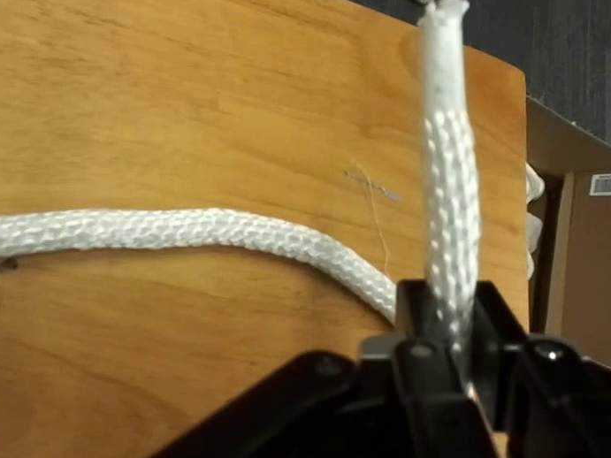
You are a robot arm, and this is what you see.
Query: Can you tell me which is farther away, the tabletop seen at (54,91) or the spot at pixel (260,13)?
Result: spot at pixel (260,13)
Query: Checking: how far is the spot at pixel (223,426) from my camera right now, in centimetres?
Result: 10
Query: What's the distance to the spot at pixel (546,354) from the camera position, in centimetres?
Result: 12
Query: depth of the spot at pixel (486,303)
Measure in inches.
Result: 6
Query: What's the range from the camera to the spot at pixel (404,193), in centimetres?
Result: 30
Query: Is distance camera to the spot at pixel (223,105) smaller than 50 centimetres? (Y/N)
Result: Y
